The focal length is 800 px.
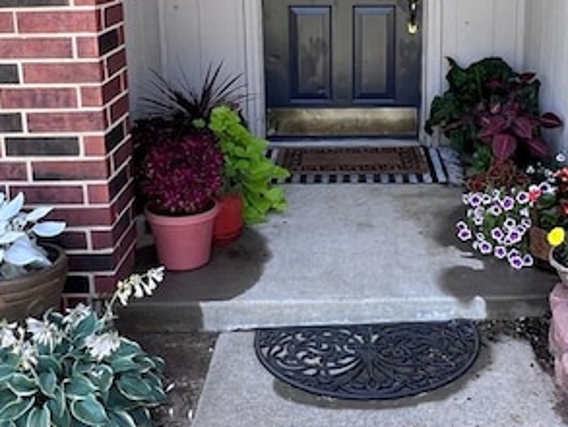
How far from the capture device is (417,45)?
4.18 metres

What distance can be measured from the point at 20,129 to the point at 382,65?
7.14ft

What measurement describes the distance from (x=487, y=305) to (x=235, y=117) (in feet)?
4.19

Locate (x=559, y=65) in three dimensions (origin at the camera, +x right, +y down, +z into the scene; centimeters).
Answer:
(124, -66, 347)

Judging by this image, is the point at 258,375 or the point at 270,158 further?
the point at 270,158

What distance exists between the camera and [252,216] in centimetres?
341

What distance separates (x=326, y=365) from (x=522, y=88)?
6.21ft

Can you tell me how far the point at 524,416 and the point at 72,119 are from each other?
5.44 feet

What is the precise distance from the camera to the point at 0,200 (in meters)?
2.54

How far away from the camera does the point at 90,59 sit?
8.37 feet

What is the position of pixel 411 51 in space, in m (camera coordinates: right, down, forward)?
(0.69, -0.87, 4.20)

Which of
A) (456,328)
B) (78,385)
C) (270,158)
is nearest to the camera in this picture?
(78,385)

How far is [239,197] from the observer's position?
325 centimetres

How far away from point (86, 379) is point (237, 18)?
7.59ft

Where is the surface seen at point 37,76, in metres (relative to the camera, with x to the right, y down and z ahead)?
(-0.78, -0.44, 2.58)

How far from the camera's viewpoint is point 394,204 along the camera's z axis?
3.55 metres

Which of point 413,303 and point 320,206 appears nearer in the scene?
point 413,303

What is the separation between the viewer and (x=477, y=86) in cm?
392

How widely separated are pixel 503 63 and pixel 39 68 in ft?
7.92

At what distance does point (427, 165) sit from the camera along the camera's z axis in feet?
13.2

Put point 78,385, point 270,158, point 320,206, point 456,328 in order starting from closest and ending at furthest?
point 78,385, point 456,328, point 320,206, point 270,158

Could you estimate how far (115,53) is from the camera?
2.77m
